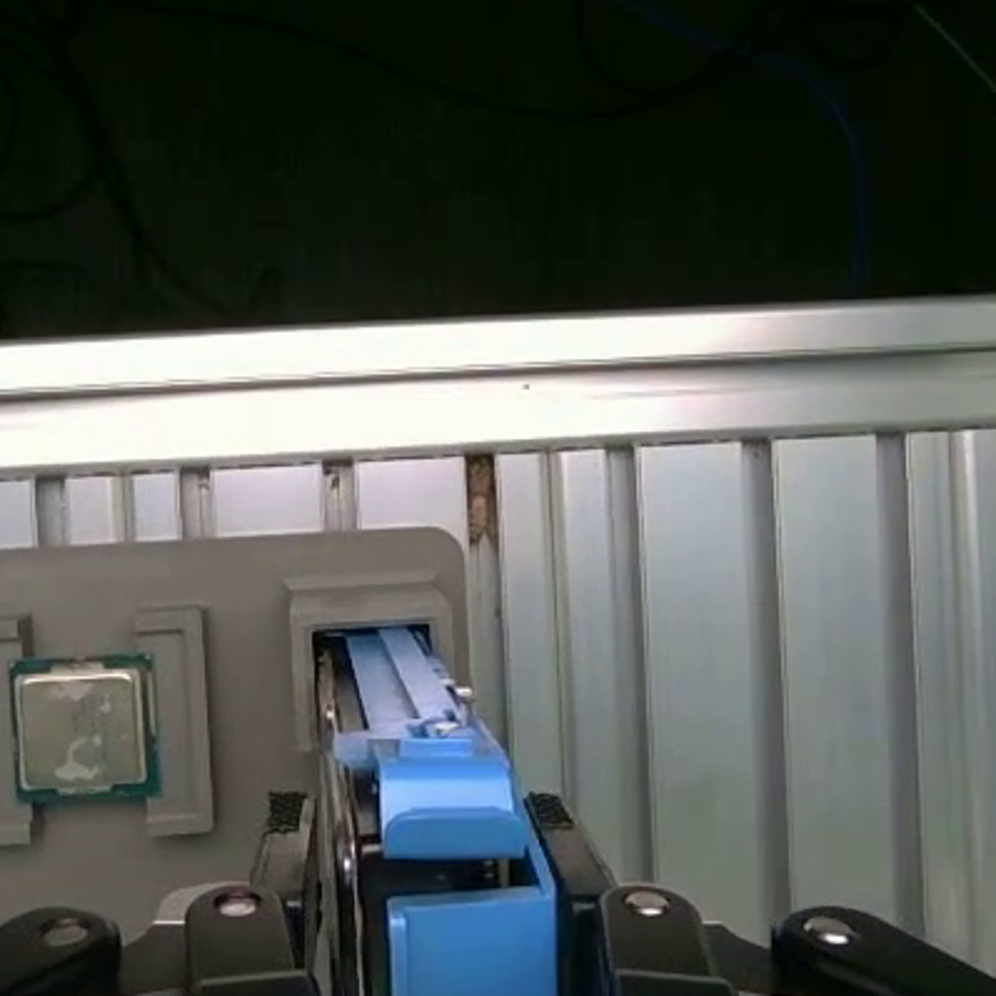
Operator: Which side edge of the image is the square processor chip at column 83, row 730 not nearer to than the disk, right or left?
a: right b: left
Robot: a: right
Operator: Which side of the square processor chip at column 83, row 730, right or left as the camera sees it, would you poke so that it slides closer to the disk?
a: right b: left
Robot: b: left
